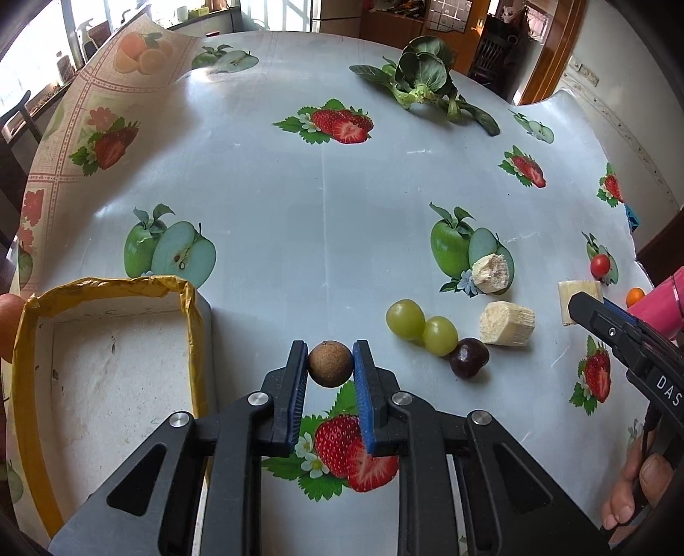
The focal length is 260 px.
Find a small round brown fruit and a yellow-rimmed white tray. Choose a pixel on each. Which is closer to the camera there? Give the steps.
Small round brown fruit: pixel (330, 364), depth ≈ 10.8 cm
Yellow-rimmed white tray: pixel (188, 308), depth ≈ 12.9 cm
Depths: 10.8 < 12.9
Answer: small round brown fruit
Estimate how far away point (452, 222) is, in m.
0.201
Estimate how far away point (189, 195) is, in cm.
18.7
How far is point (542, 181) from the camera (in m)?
0.246
